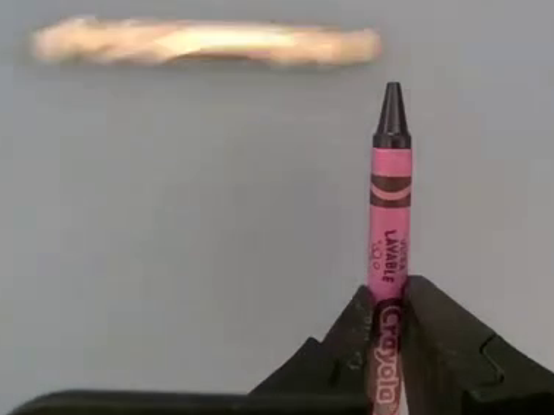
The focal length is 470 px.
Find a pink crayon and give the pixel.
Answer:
[386, 227]

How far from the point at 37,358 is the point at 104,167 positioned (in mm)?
58

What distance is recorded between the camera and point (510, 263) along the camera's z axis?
0.147 meters

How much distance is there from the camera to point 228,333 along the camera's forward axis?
0.467 ft

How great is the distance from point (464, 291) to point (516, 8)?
0.291 ft

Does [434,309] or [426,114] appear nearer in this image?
[434,309]

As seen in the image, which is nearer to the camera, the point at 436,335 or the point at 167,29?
the point at 436,335

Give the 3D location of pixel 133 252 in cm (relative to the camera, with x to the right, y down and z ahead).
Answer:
(-4.0, 1.3, 13.7)

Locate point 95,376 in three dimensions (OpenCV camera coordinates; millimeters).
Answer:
(-52, 49, 141)

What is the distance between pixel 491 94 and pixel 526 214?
40 mm

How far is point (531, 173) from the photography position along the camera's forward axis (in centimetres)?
14.4

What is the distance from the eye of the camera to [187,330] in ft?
0.464

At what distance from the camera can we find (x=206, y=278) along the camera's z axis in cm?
14.0

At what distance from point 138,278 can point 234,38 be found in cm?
7.1

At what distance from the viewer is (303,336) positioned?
0.474 feet

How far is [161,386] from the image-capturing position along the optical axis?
143 millimetres

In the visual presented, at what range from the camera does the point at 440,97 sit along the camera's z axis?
13.8 centimetres

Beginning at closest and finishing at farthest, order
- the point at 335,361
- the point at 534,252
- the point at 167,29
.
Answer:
the point at 335,361
the point at 167,29
the point at 534,252
